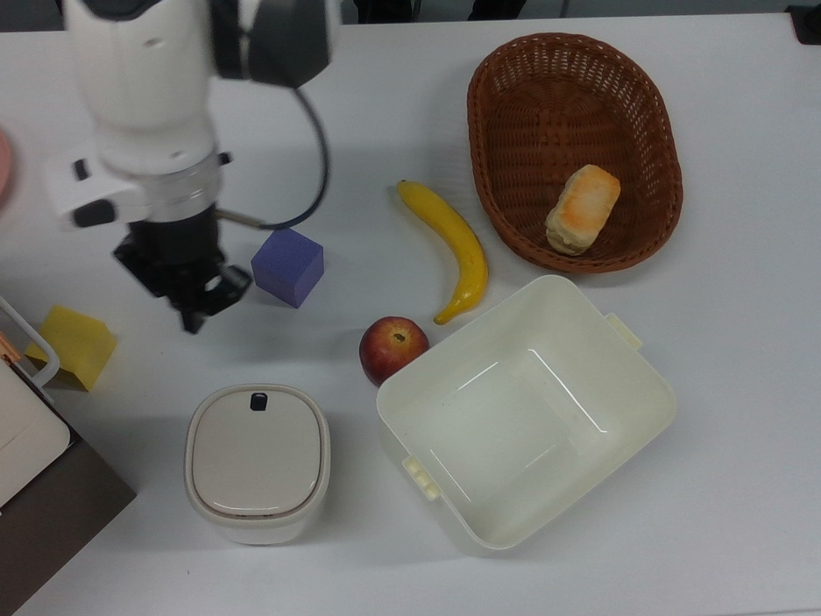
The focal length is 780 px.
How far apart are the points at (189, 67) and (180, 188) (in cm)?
9.3
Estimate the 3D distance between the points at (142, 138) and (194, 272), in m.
0.163
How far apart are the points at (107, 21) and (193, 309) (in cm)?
29.9
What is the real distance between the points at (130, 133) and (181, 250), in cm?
12.3
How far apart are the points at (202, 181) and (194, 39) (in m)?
0.110
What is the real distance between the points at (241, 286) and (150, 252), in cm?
8.7
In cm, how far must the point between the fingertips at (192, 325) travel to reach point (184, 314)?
3.5
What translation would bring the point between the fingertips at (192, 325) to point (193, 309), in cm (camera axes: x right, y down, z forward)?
1.0, -1.5, -4.7
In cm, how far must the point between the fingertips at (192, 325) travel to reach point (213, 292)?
6.1
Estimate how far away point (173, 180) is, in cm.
55.0
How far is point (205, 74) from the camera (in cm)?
52.1
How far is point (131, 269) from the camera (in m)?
0.697
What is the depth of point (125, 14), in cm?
45.6
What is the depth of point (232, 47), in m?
0.552
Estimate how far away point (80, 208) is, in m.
0.553
